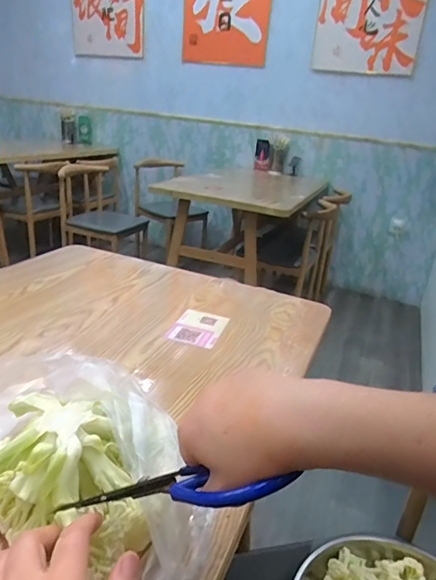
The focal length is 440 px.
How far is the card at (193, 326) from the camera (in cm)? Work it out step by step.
Opposite edges: (165, 336), (229, 319)
True size ≈ 12.1 cm
Size in pixels = sqrt((229 - 165)^2 + (336 - 319)^2) = 66 px
Distance from the camera = focal length * true size / size in pixels = 440 * 12.1 / 66 = 80.7 cm
